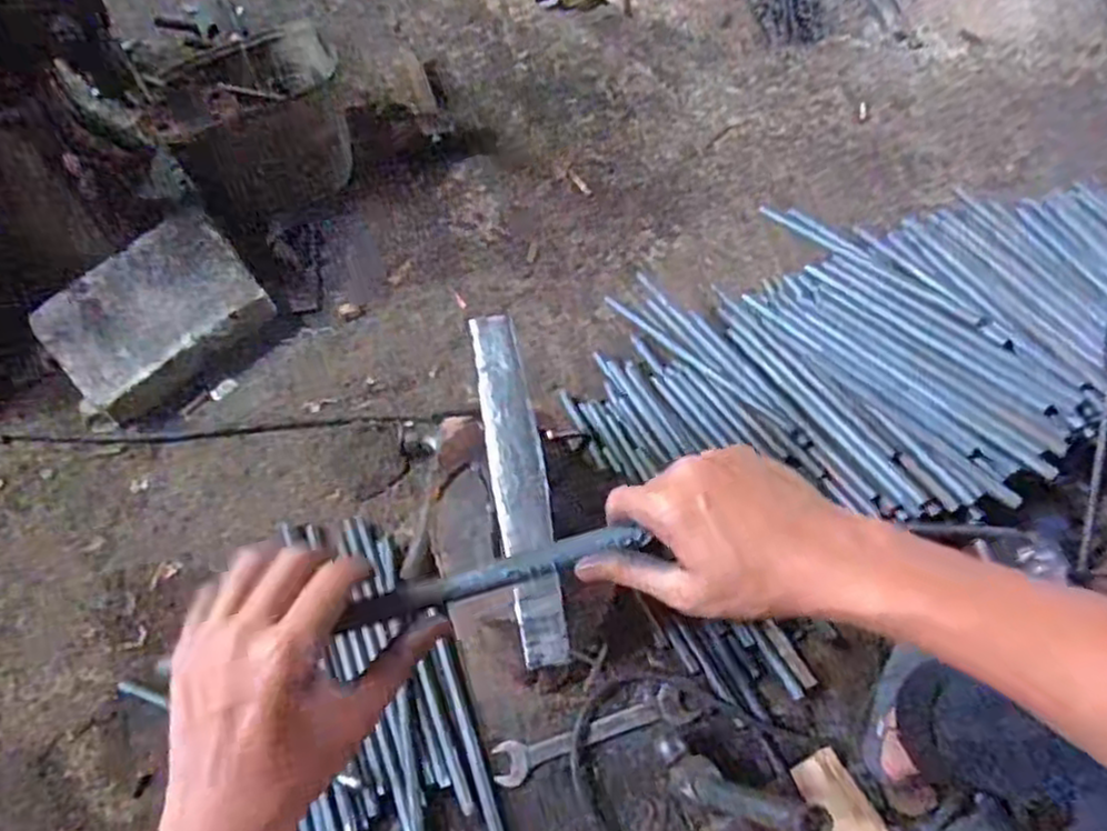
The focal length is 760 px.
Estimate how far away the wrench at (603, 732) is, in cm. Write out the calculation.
Edges: (499, 785), (699, 710)
Physical span across the line of sight ≈ 23.8 cm
Apparent span = √((699 - 499)² + (785 - 710)²) = 214 px
Depth = focal length · physical span / apparent span = 760 · 23.8 / 214 = 84.5 cm
